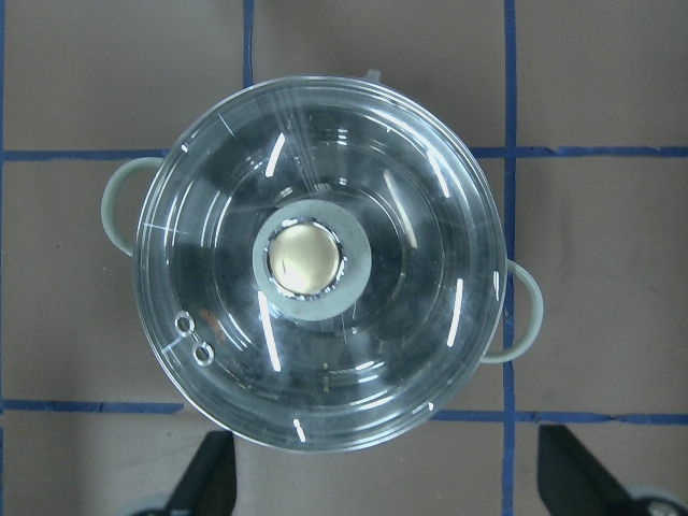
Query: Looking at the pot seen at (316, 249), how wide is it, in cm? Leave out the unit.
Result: 24.1
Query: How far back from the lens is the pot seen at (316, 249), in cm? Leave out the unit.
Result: 26.0
